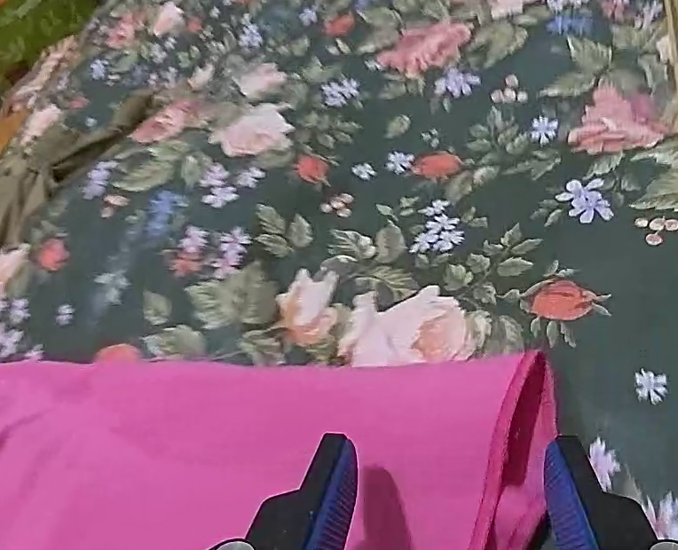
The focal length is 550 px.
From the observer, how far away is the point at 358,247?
0.236 m

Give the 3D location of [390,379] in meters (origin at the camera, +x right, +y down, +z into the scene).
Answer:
(0.014, 0.030, 0.156)

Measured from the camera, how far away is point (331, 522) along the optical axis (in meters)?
0.095

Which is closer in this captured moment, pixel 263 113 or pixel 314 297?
pixel 314 297

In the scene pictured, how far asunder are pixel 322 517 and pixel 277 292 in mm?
150

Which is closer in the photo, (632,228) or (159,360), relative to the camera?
(632,228)

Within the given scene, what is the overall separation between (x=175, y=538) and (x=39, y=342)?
15.4cm

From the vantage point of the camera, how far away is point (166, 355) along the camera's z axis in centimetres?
22.6

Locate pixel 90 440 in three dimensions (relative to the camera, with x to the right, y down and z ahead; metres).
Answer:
(-0.101, 0.062, 0.194)

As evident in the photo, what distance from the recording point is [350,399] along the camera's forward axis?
0.157 m

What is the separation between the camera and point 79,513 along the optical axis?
0.564 ft

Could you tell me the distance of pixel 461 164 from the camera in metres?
0.258

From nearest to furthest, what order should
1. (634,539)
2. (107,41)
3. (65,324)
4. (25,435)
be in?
(634,539), (25,435), (65,324), (107,41)

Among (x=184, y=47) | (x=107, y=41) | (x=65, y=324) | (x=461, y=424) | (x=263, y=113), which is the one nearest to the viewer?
(x=461, y=424)

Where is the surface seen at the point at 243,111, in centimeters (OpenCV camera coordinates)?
(-5.9, -9.6, 31.2)

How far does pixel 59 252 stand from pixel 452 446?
9.43 inches

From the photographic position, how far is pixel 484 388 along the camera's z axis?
13.7cm

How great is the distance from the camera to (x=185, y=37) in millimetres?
527

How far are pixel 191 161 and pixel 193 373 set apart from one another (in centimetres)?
13.7

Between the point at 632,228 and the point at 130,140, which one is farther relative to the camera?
the point at 130,140

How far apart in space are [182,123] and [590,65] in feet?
0.762

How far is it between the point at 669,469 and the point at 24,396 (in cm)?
25.6

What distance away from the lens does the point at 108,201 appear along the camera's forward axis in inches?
11.02
